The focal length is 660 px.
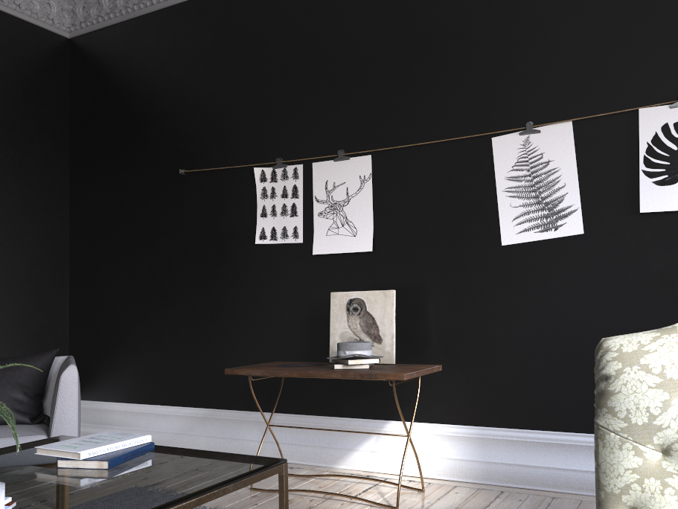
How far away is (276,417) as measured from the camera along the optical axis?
4.62m

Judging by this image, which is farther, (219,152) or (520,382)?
(219,152)

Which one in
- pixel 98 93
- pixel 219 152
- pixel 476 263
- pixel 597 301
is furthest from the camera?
pixel 98 93

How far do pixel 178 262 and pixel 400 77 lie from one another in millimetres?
2212

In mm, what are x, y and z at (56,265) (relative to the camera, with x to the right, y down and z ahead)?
(-2429, 93, 5640)

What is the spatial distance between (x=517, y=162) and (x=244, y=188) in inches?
78.8

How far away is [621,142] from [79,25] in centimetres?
459

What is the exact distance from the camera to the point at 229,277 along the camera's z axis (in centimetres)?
490

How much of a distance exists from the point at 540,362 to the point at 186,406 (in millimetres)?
2692

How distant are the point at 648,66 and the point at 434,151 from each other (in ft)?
4.18

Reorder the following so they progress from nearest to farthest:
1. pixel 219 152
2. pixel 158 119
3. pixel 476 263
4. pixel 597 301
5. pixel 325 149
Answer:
pixel 597 301 → pixel 476 263 → pixel 325 149 → pixel 219 152 → pixel 158 119

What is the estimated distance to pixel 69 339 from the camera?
570cm

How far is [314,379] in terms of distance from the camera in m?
4.50

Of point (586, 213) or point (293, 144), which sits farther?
point (293, 144)

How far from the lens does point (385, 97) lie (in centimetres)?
437

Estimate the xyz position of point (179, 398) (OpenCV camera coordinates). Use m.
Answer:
(-1.23, 1.11, 5.06)

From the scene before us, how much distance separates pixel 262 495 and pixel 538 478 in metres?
1.57

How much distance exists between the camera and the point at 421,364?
4.14 meters

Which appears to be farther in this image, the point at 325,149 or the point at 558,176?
the point at 325,149

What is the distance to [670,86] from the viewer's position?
3.57m

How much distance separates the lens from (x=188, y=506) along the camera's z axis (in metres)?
1.72

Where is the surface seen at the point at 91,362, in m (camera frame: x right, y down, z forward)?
(-2.09, 0.91, 5.55)

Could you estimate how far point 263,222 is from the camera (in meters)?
4.78
